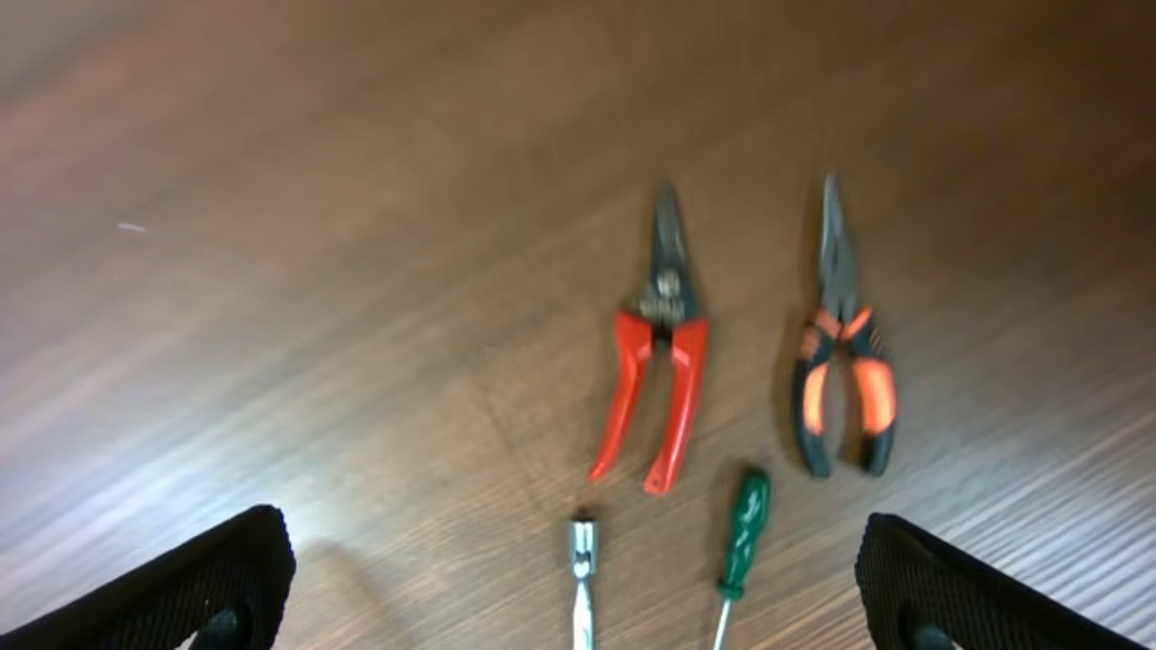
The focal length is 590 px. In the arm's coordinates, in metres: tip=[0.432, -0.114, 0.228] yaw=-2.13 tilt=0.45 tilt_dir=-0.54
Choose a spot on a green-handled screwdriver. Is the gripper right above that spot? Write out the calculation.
Green-handled screwdriver: pixel (752, 504)
Spot straight below the gripper: (579, 394)
Error right in the picture ≈ 0.094 m
Error up in the picture ≈ -0.058 m
Picture right, in the arm's axes = (cos(yaw), sin(yaw)) = (cos(-2.13), sin(-2.13)) = (-0.531, -0.848)
Picture up, in the arm's axes = (-sin(yaw), cos(yaw)) = (0.848, -0.531)
Move = error right · picture right + error up · picture up = 0.094 · (-0.531, -0.848) + (-0.058) · (0.848, -0.531) = (-0.099, -0.049) m
Goal = tip + move = (0.432, -0.114) + (-0.099, -0.049) = (0.333, -0.163) m
Distance to move = √((-0.099)² + (-0.049)²) = 0.110 m
Lined up (within 0.02 m)? 0.110 ≥ 0.02, so no
